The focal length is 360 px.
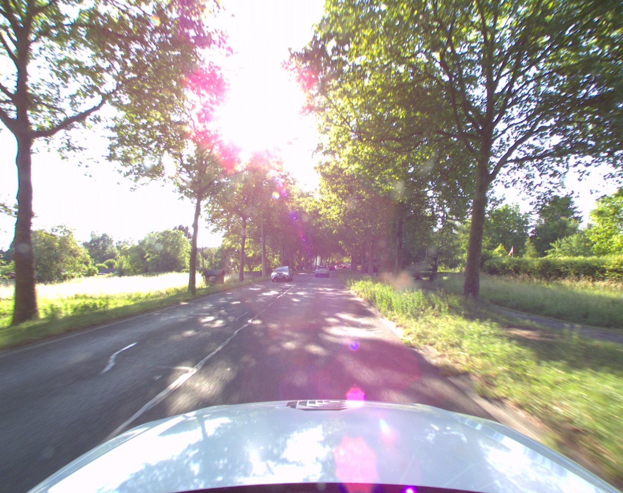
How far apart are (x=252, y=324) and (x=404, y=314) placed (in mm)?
3968

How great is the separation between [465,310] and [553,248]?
76.4 metres

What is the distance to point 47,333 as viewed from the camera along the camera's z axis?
25.2ft

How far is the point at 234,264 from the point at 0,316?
57560 millimetres

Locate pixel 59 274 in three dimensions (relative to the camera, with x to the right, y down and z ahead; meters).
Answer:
(-45.41, 5.14, 65.28)

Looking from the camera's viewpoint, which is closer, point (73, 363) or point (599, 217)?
point (73, 363)

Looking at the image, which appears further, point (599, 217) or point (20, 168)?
point (599, 217)

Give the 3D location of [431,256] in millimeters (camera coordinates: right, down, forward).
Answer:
(17701, 1553, 53550)

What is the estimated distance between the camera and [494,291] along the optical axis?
91.6ft

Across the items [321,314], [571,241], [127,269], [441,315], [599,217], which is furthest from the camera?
[127,269]

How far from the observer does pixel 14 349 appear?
660 centimetres

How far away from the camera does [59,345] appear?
6986 mm

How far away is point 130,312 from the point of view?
11257 mm

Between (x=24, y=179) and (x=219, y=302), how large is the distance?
780 centimetres

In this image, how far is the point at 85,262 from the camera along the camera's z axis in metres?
68.8

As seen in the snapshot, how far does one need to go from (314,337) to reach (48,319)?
7.06 meters

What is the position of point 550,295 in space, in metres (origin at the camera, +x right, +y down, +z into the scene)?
(14.19, 2.86, 21.42)

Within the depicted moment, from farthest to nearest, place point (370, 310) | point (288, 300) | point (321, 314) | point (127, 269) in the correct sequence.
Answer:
point (127, 269) > point (288, 300) > point (370, 310) > point (321, 314)

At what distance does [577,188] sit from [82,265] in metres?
77.7

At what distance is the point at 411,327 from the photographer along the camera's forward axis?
25.2 feet

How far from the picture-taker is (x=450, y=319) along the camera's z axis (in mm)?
8799

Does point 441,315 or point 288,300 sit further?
point 288,300

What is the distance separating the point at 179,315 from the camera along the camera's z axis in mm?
11086
